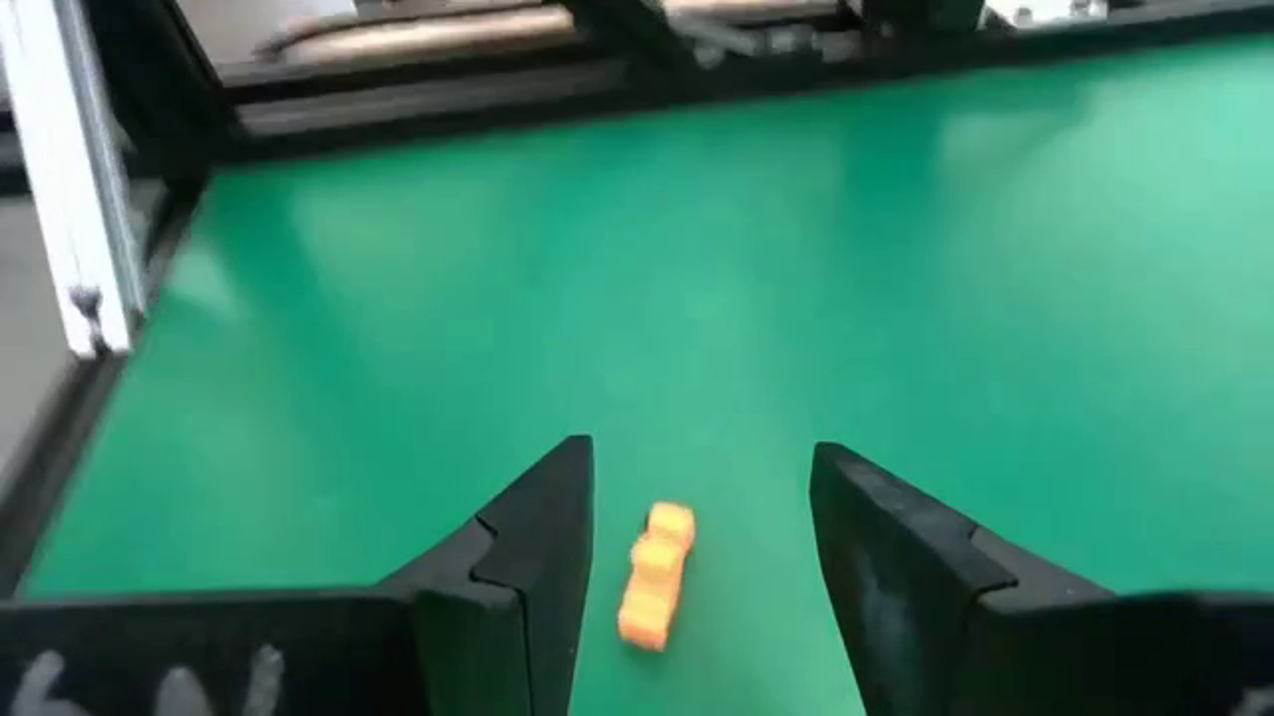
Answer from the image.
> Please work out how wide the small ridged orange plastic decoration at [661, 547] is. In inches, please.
The span of the small ridged orange plastic decoration at [661, 547] from edge to edge is 0.5 inches.
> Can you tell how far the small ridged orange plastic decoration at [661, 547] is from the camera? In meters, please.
The distance between the lens and the small ridged orange plastic decoration at [661, 547] is 0.160 meters.
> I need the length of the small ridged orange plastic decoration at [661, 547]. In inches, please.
The longest measurement of the small ridged orange plastic decoration at [661, 547] is around 1.4 inches.
